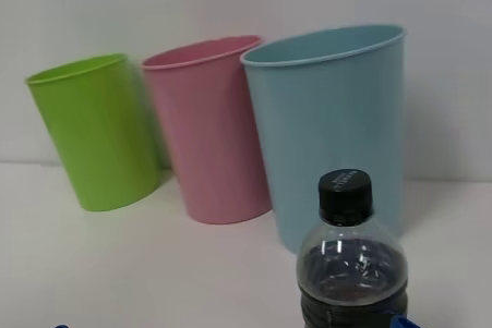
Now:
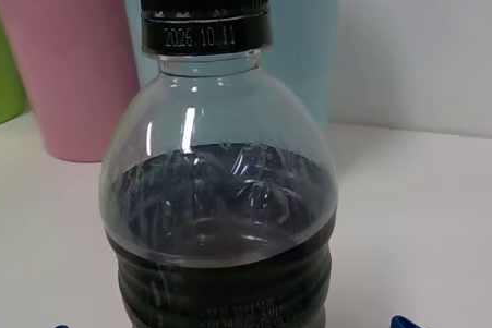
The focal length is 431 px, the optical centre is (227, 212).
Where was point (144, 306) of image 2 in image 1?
[321, 323]
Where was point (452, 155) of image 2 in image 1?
out of view
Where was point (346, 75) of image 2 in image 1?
[413, 143]
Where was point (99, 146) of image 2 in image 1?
[231, 213]
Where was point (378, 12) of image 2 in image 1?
[434, 98]
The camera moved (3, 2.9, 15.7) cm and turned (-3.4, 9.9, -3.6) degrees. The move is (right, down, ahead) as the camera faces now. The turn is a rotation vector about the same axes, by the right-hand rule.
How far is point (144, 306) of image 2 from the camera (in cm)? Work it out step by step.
In image 1: (321, 323)
Lens distortion: small
Corrected for the turn = (321, 323) rotated by (3.4, -9.9, 3.6) degrees = (238, 297)
Disparity in x = 238 - 144 = 94 px
Pixels from centre = 238 - 227 = 11 px
Depth = (focal length * move right - pixels from centre * move ahead) / disparity = (431 * 3 - 11 * 15.7) / 94 = (1293 - 172.7) / 94 = 1120.3 / 94 = 11.9 cm
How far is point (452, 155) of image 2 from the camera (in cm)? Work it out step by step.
In image 1: out of view, so can't triangulate
Estimated depth ≈ 40.1 cm
